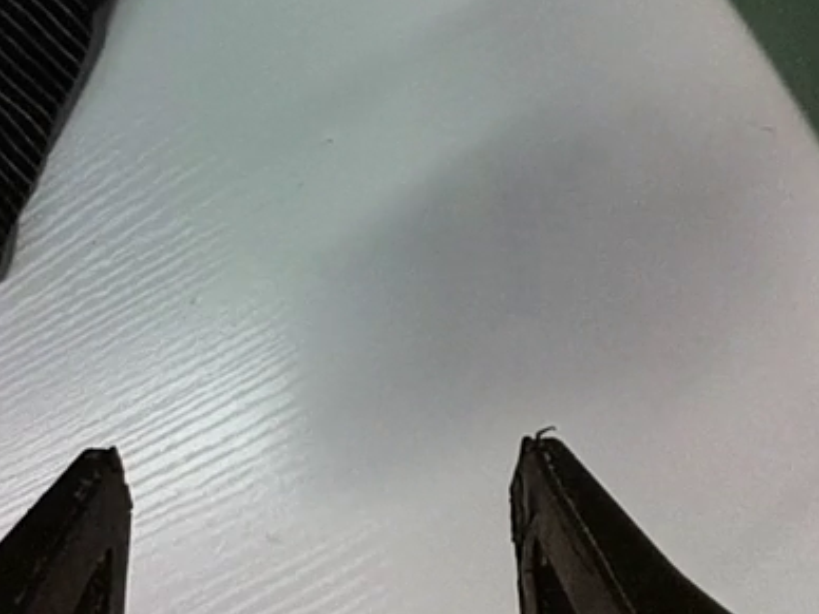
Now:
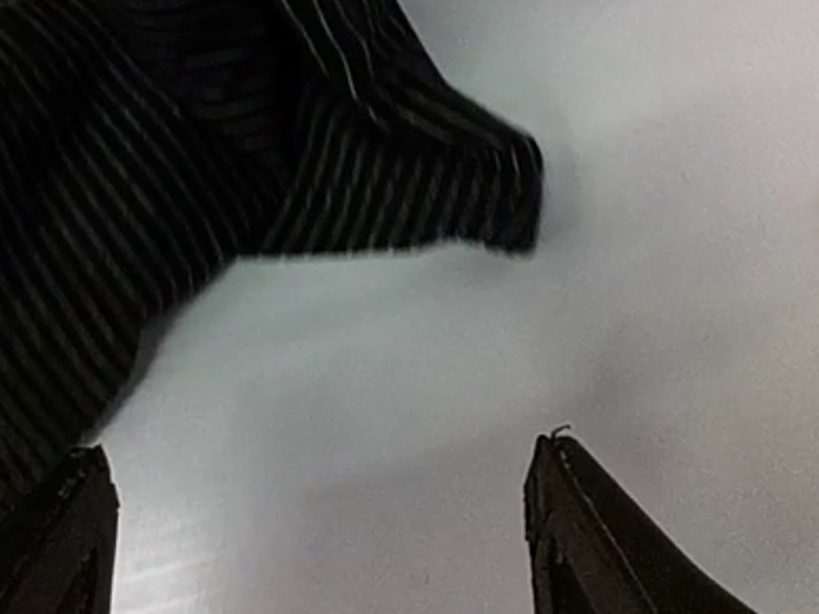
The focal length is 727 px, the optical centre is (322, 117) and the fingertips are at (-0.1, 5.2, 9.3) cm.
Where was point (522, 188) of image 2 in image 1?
out of view
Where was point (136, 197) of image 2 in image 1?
out of view
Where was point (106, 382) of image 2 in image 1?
[75, 49]
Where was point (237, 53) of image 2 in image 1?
out of view
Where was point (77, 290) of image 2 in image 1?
out of view
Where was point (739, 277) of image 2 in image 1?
out of view
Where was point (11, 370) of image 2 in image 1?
[6, 57]
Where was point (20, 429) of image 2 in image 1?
[21, 97]
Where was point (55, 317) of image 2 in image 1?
[31, 13]
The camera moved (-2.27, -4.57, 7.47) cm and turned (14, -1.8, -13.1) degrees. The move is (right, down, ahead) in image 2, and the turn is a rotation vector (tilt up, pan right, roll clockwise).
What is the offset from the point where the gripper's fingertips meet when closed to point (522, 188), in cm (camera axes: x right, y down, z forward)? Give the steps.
Match in image 1: out of view, so can't triangulate
Estimated depth ≈ 17.7 cm
Right of the camera = (x - centre x) * depth / focal length = (522 - 322) * 17.7 / 727 = 4.9 cm
Down from the camera = (y - centre y) * depth / focal length = (188 - 117) * 17.7 / 727 = 1.7 cm
Offset = (right, down, depth) - fingertips = (4.9, 1.7, 17.7) - (-0.1, 5.2, 9.3) = (5.0, -3.5, 8.4) cm
Between the fingers? no
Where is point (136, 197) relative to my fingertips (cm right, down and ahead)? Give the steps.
Match in image 1: out of view, so can't triangulate
Estimated depth ≈ 17.1 cm
Right of the camera = (x - centre x) * depth / focal length = (136 - 322) * 17.1 / 727 = -4.4 cm
Down from the camera = (y - centre y) * depth / focal length = (197 - 117) * 17.1 / 727 = 1.9 cm
Offset = (right, down, depth) - fingertips = (-4.4, 1.9, 17.1) - (-0.1, 5.2, 9.3) = (-4.3, -3.3, 7.8) cm
Between the fingers? no
